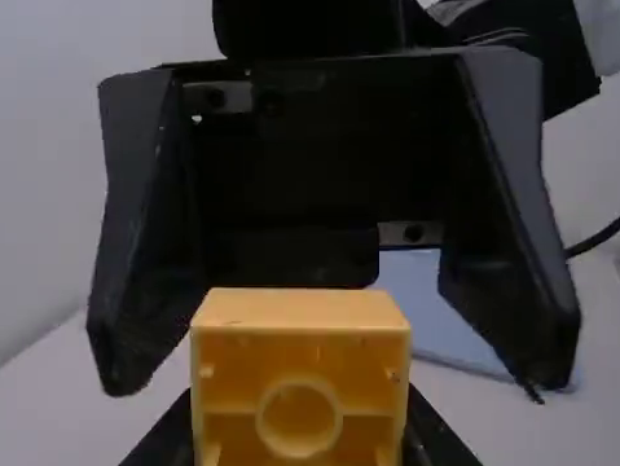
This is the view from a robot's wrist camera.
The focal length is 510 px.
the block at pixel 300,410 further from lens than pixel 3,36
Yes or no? No.
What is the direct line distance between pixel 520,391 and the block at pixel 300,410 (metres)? roughly 0.531 metres
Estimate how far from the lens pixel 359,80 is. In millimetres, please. It's roughly 132 millimetres from the lens.
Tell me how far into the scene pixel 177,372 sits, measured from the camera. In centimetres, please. 51.2 centimetres, roughly.
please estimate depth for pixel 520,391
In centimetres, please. I'd estimate 53.7 centimetres.
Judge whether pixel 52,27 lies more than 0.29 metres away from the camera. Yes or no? Yes.
